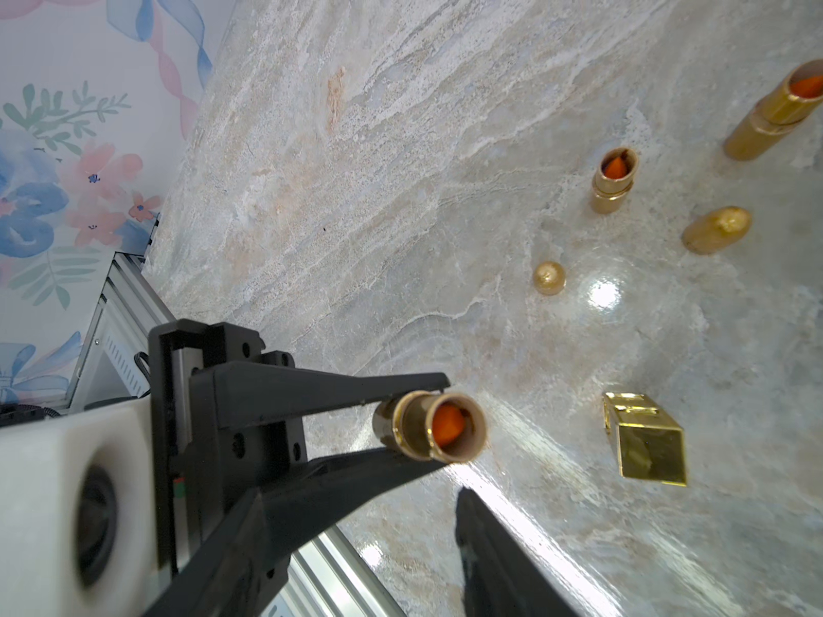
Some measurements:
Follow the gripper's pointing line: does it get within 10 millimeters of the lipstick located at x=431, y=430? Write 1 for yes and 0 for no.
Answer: 0
